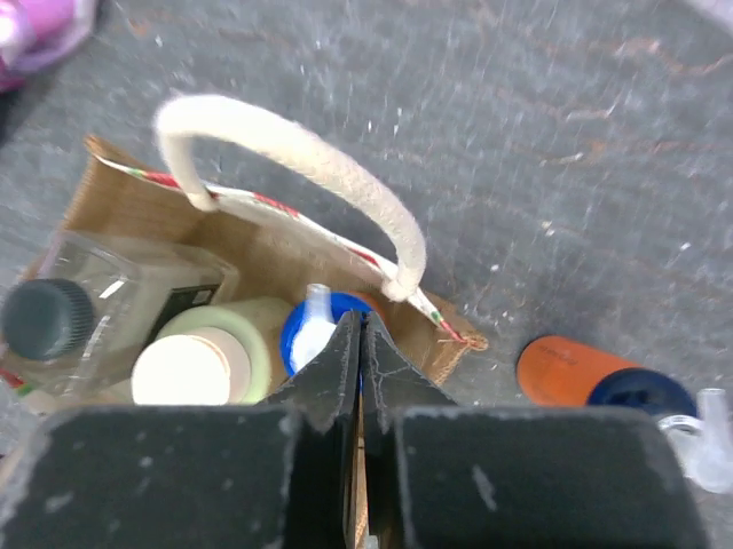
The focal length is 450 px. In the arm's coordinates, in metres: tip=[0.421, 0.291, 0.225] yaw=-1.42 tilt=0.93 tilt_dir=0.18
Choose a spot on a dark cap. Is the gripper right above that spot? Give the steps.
Dark cap: at (47, 319)
Where the gripper would land: (370, 308)
Gap right in the image ≈ -0.134 m
Gap up in the image ≈ 0.000 m
Image right, in the arm's axes = (cos(yaw), sin(yaw)) = (cos(-1.42), sin(-1.42)) = (0.150, -0.989)
Image up, in the arm's axes = (-sin(yaw), cos(yaw)) = (0.989, 0.150)
Move = gap right × image right + gap up × image up = -0.134 × (0.150, -0.989) + 0.000 × (0.989, 0.150) = (-0.020, 0.133) m
Goal = tip + move = (0.421, 0.291) + (-0.020, 0.133) = (0.401, 0.424) m
Distance to move = √((-0.020)² + 0.133²) = 0.134 m
Lined up (within 0.02 m)? 0.134 ≥ 0.02, so no
